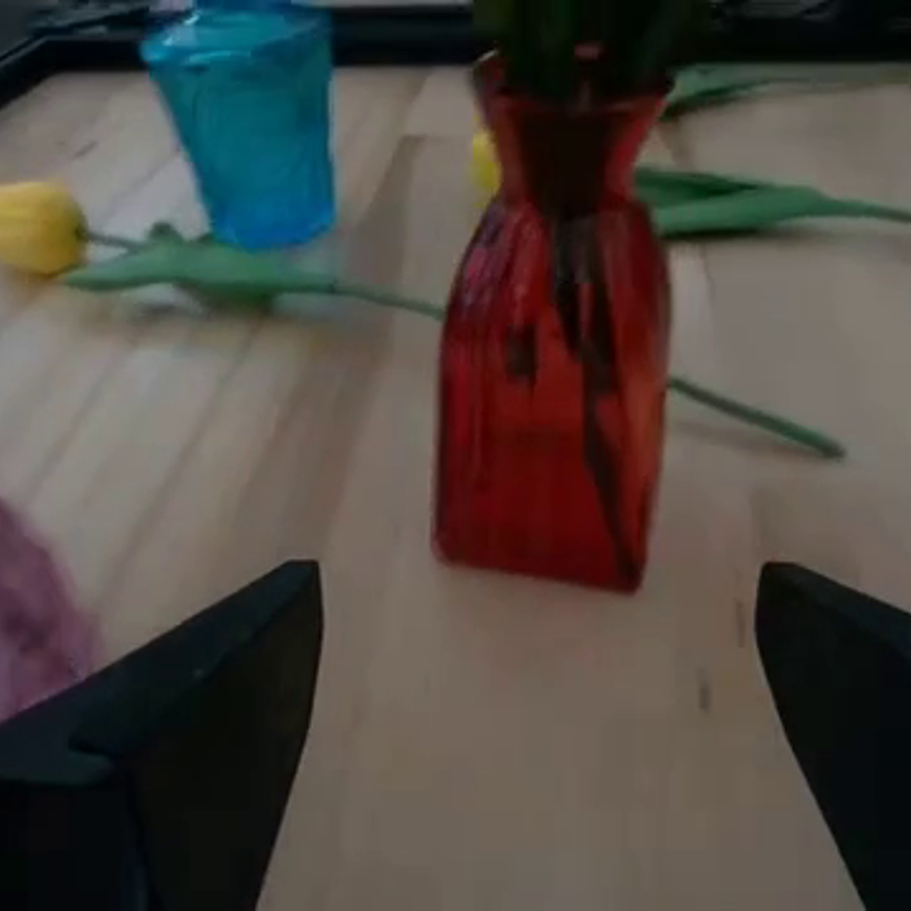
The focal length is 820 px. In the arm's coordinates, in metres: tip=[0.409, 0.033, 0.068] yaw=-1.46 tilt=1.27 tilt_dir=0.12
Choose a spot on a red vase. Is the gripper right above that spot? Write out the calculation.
Red vase: pixel (555, 342)
Where the gripper would land: (545, 858)
Gap right in the image ≈ 0.006 m
Gap up in the image ≈ 0.068 m
Image right, in the arm's axes = (cos(yaw), sin(yaw)) = (cos(-1.46), sin(-1.46)) = (0.111, -0.994)
Image up, in the arm's axes = (-sin(yaw), cos(yaw)) = (0.994, 0.111)
Move = gap right × image right + gap up × image up = 0.006 × (0.111, -0.994) + 0.068 × (0.994, 0.111) = (0.068, 0.002) m
Target = tip + move = (0.409, 0.033) + (0.068, 0.002) = (0.477, 0.035) m
Distance to move = √(0.068² + 0.002²) = 0.068 m
Lined up (within 0.02 m)? 0.068 ≥ 0.02, so no
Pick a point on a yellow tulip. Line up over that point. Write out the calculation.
Yellow tulip: pixel (26, 218)
Where the gripper would land: (545, 858)
Gap right in the image ≈ -0.185 m
Gap up in the image ≈ 0.227 m
Image right, in the arm's axes = (cos(yaw), sin(yaw)) = (cos(-1.46), sin(-1.46)) = (0.111, -0.994)
Image up, in the arm's axes = (-sin(yaw), cos(yaw)) = (0.994, 0.111)
Move = gap right × image right + gap up × image up = -0.185 × (0.111, -0.994) + 0.227 × (0.994, 0.111) = (0.205, 0.209) m
Target = tip + move = (0.409, 0.033) + (0.205, 0.209) = (0.614, 0.242) m
Distance to move = √(0.205² + 0.209²) = 0.293 m
Lined up before the move (within 0.02 m)? 0.293 ≥ 0.02, so no
